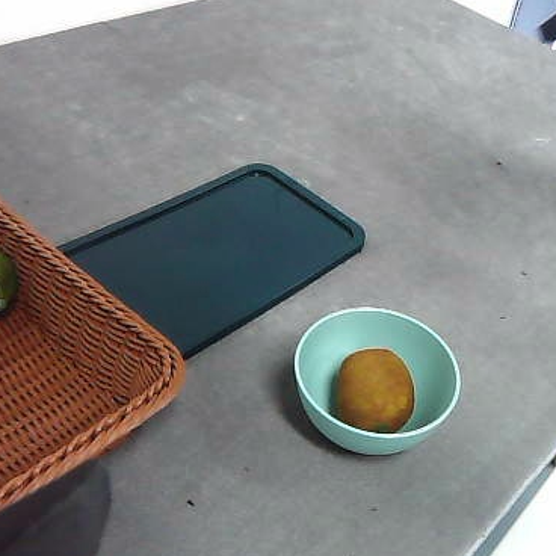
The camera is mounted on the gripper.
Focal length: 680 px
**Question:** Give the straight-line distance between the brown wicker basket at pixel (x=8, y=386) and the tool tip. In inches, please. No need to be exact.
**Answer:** Around 17 in

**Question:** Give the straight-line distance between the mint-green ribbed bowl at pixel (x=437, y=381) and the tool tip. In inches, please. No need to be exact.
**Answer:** Around 16 in

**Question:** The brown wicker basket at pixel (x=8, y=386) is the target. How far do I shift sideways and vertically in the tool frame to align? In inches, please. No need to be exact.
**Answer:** Left by 10 in; down by 6 in

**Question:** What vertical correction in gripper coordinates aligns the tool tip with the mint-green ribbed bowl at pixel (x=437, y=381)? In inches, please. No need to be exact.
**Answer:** Down by 6 in

